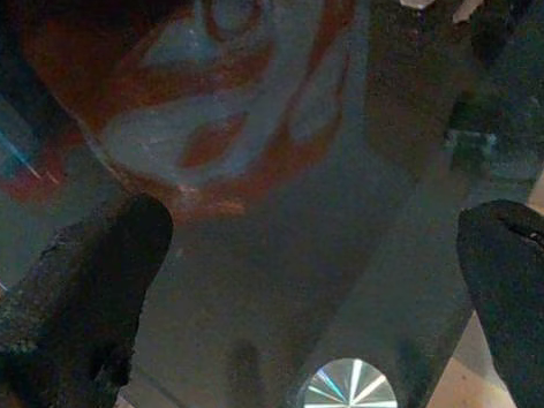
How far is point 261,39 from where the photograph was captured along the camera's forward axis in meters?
0.23

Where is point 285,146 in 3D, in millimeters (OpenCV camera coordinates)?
(5, -23, 195)

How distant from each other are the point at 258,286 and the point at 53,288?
0.11 metres

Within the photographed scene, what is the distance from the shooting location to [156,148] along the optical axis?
20.5 centimetres

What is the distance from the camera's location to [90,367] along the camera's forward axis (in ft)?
0.23

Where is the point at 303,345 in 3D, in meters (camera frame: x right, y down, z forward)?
(0.010, 0.046, 0.154)

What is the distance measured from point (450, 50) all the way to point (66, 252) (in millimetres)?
187

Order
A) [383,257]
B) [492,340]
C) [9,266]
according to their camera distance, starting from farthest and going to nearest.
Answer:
1. [9,266]
2. [383,257]
3. [492,340]

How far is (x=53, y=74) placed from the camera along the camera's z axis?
0.24m

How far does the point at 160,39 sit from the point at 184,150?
0.07 metres

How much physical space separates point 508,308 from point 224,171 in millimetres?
130

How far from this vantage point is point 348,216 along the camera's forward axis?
0.17 meters

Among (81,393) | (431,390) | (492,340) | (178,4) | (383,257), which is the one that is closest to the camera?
(81,393)

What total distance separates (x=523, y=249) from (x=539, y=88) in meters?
0.14

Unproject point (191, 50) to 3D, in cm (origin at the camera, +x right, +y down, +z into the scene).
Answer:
(-4.0, -7.6, 23.1)

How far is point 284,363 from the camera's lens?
152mm

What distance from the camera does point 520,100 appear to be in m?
0.19

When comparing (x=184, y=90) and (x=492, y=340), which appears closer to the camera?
(x=492, y=340)

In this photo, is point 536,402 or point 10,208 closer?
point 536,402

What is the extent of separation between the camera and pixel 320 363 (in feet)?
0.49

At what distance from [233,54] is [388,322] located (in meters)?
0.14

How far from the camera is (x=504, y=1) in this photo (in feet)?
0.69

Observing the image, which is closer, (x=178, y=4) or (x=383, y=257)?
(x=383, y=257)
